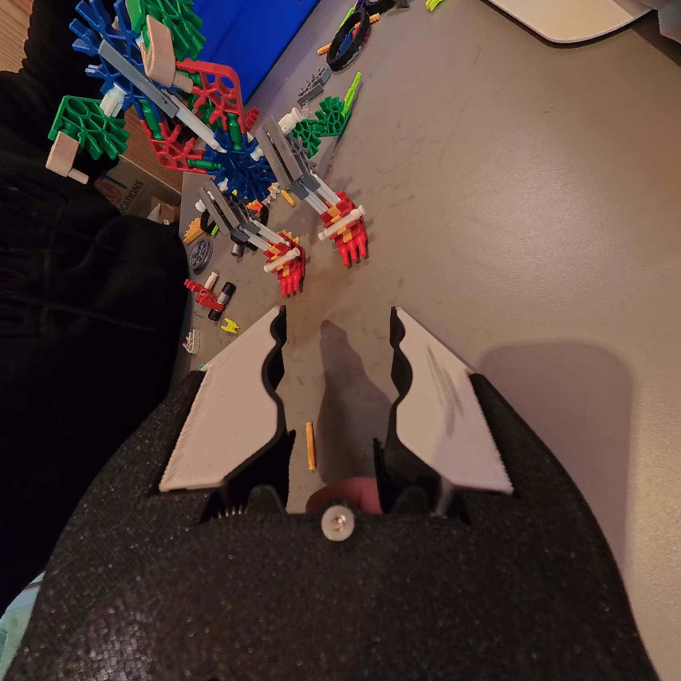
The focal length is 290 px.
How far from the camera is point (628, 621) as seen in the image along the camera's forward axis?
0.144ft

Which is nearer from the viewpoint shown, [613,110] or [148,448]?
[148,448]

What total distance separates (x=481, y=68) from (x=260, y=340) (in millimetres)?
197

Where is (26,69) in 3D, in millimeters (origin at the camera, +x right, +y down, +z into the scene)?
(-341, -294, 310)

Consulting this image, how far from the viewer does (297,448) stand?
0.569ft

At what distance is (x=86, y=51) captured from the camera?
11.4 centimetres

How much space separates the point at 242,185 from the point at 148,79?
0.172ft

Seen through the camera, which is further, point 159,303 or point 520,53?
point 159,303

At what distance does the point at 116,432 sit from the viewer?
0.249 meters

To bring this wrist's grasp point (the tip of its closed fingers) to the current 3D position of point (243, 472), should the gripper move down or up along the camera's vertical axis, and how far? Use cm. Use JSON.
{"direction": "down", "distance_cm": 4.4}

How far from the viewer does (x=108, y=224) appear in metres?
0.285

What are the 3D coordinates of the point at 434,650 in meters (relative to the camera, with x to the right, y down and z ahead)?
(0.013, 0.042, 0.038)

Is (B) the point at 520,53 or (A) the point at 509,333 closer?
(A) the point at 509,333

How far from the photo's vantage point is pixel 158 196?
2.593m

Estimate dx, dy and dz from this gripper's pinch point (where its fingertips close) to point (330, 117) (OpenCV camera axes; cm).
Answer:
(-0.8, -14.9, 5.8)

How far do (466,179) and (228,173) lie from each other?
0.129 metres

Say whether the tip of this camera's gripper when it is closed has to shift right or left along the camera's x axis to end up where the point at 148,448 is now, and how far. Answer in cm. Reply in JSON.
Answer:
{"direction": "left", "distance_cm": 4.6}

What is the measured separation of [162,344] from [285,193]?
0.194m

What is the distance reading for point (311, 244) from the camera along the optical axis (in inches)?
8.47

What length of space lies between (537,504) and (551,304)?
0.086 m

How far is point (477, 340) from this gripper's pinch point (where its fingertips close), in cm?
6.7

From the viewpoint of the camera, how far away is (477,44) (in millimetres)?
168

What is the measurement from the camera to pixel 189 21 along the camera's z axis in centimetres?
11.1

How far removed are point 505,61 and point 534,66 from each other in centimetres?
1.9

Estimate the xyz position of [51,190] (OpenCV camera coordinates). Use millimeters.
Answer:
(-259, -134, 256)

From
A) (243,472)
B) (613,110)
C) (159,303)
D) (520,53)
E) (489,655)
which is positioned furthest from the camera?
(159,303)

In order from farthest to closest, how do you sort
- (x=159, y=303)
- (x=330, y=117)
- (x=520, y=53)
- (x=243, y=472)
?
(x=159, y=303), (x=330, y=117), (x=520, y=53), (x=243, y=472)
